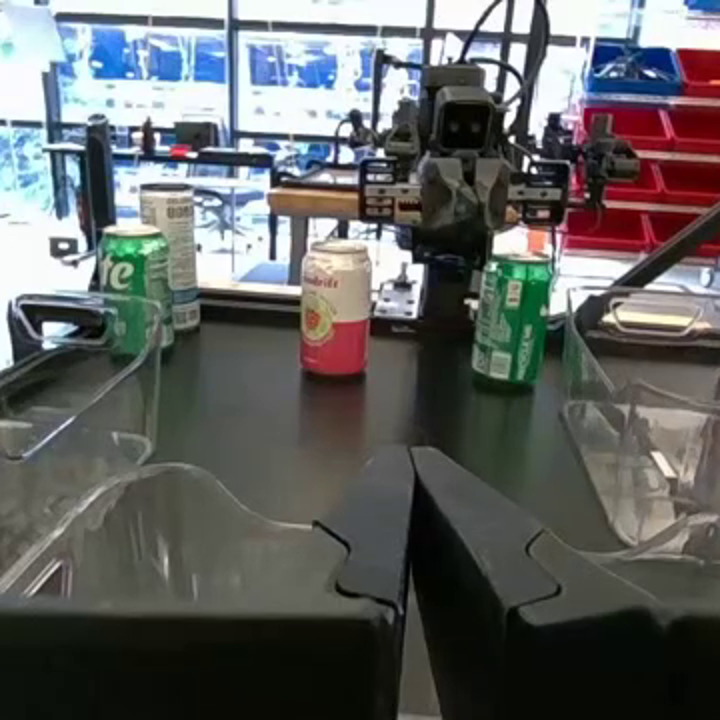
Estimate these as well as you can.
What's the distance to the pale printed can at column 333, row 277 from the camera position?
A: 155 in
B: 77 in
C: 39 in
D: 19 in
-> D
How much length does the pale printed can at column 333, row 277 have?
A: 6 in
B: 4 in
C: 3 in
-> B
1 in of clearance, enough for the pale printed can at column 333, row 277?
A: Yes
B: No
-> B
